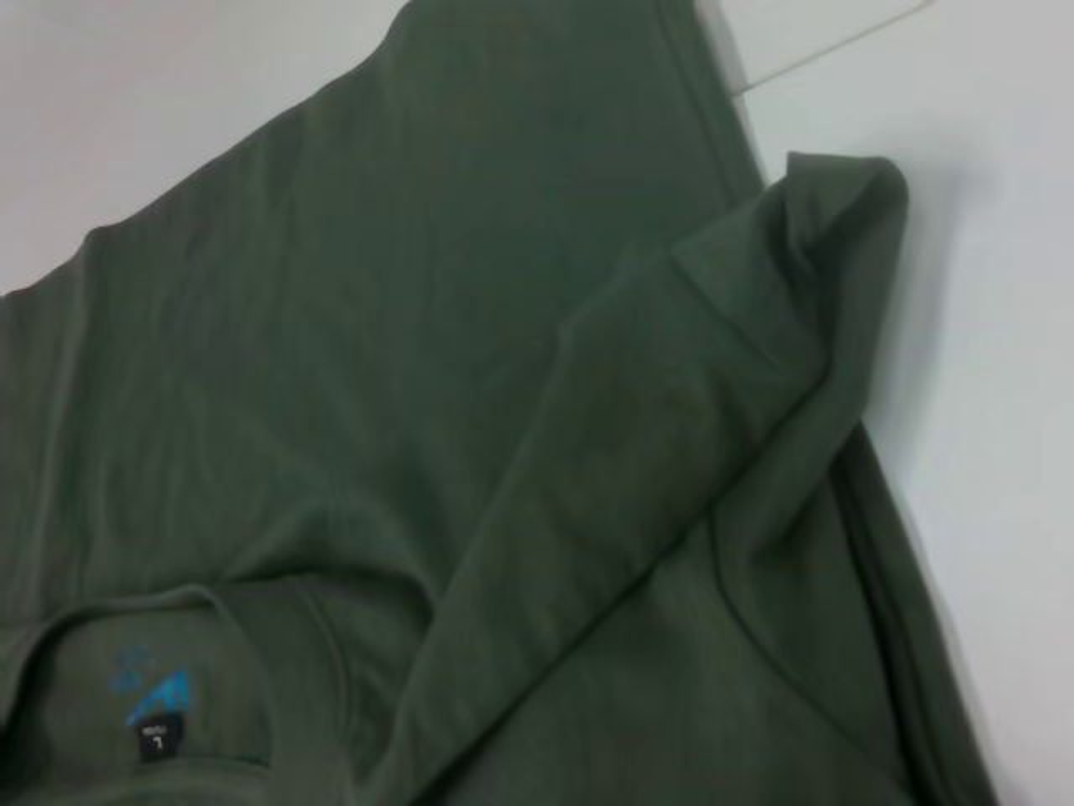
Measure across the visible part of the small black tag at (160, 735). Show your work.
Actual span: about 1.4 cm
Edges: (157, 715), (164, 760)
Span in pixels = sqrt((164 - 157)^2 + (760 - 715)^2) = 46 px
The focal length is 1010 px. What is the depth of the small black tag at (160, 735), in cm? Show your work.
Depth = focal length * actual span / span in pixels = 1010 * 1.4 / 46 = 30.7 cm
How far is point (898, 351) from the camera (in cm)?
24.3
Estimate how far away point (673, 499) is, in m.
0.249
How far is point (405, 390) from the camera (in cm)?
33.6
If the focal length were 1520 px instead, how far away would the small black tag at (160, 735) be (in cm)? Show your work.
Depth = focal length * actual span / span in pixels = 1520 * 1.4 / 46 = 46.3 cm
